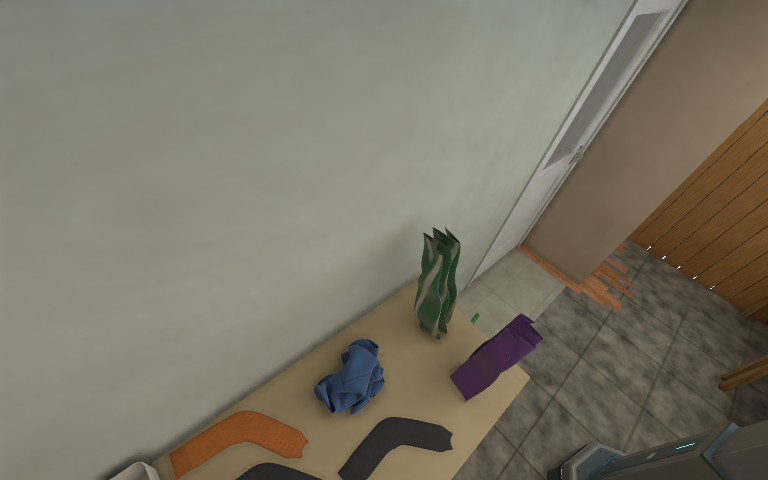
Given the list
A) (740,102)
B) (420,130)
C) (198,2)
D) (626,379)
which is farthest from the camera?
(626,379)

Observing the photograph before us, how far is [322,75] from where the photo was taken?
0.560 m

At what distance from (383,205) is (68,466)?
3.161 ft

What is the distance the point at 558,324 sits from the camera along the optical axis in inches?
100.70

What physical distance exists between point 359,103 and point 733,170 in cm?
351.5

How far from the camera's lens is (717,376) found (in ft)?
8.108

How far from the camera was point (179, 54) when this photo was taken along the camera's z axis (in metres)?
0.406

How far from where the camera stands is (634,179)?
2260 mm

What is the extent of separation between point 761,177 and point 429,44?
11.188 ft

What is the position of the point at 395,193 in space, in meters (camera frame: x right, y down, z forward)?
(0.034, -0.136, 0.973)

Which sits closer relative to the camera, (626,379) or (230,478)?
(230,478)

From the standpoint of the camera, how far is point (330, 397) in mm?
1126

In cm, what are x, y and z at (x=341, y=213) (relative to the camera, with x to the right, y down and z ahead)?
(-10.9, -6.8, 85.1)

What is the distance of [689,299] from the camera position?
2.985m

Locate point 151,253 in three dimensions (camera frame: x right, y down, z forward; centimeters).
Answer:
(-38.7, 2.2, 55.3)

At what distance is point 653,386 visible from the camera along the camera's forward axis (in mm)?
2327

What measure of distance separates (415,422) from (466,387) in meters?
0.226

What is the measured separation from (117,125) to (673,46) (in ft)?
8.578

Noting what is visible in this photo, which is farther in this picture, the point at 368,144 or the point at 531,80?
the point at 531,80

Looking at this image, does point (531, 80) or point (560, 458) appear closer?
point (531, 80)

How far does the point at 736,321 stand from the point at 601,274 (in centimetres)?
117.0

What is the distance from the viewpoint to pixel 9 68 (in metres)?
0.321

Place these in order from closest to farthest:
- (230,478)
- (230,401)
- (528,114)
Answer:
1. (230,478)
2. (230,401)
3. (528,114)
